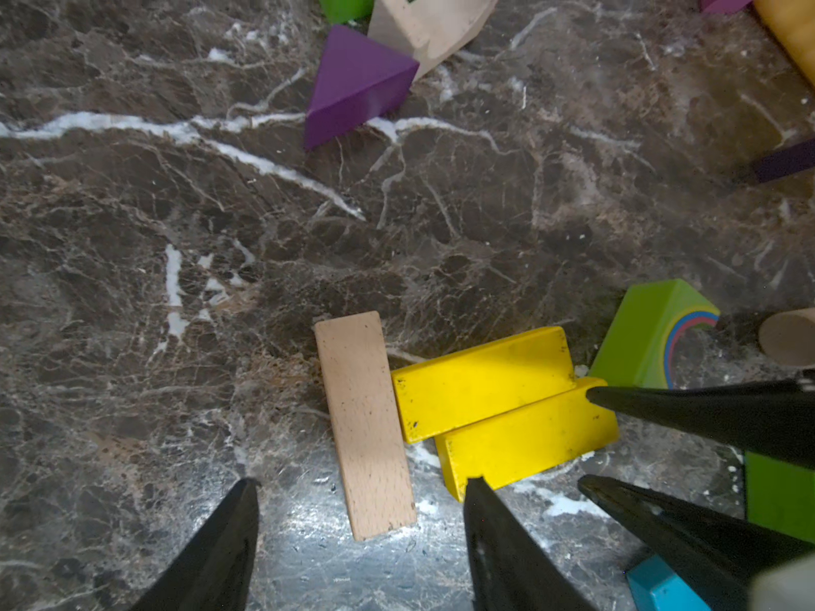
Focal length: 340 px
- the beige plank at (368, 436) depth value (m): 0.15
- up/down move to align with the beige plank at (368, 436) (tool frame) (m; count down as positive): 0.03
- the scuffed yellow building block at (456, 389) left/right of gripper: right
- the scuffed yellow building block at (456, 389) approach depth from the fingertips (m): 0.06
